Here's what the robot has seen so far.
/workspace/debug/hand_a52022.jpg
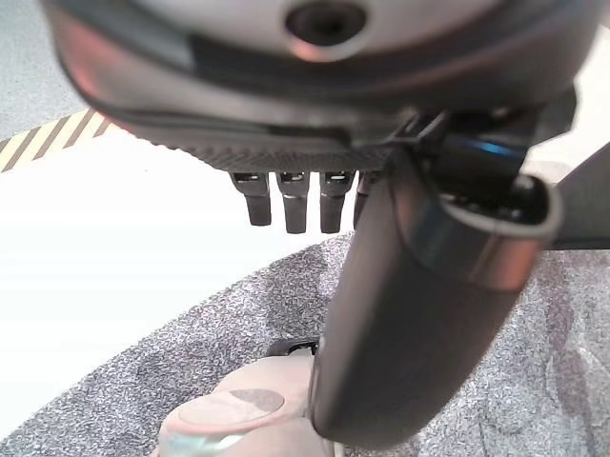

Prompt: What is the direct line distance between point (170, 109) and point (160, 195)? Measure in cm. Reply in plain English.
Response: The Euclidean distance from point (170, 109) to point (160, 195) measures 55.0 centimetres.

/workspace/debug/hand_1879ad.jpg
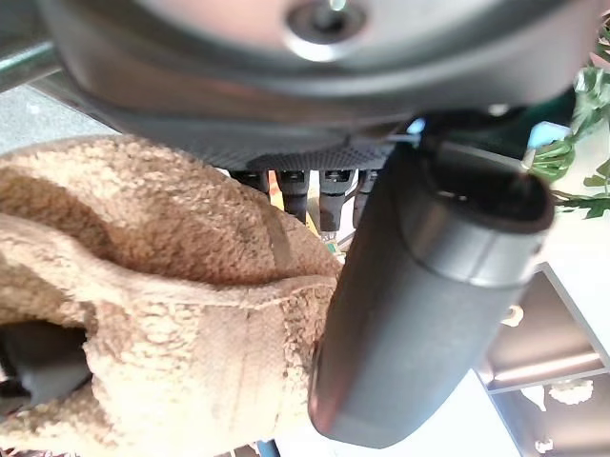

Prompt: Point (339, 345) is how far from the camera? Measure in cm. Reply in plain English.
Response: Relative to the camera, point (339, 345) sits at a depth of 8.3 centimetres.

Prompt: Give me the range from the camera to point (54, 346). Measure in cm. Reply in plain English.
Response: The distance between the lens and point (54, 346) is 8.6 centimetres.

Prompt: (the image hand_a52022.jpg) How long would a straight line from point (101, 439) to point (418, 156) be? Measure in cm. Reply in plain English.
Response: Going straight from point (101, 439) to point (418, 156) covers 58.4 centimetres.

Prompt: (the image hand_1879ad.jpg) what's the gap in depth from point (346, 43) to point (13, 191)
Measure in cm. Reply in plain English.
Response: Compared with point (346, 43), point (13, 191) is farther from the lens by 4.4 centimetres.

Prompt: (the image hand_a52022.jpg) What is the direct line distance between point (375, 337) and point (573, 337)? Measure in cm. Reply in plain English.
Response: distance from point (375, 337) to point (573, 337) is roughly 66.1 centimetres

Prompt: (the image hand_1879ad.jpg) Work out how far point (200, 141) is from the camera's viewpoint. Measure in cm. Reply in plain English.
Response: The camera depth at point (200, 141) is 6.4 centimetres.

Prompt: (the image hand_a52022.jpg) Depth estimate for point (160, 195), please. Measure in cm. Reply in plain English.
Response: The camera is separated from point (160, 195) by 54.1 centimetres.

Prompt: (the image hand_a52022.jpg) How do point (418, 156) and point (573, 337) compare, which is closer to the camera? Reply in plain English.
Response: Of point (418, 156) and point (573, 337), the lower depth value goes to point (418, 156).

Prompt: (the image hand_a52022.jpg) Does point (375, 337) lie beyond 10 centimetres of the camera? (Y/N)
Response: N

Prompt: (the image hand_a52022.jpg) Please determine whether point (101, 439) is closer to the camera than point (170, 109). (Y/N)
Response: N

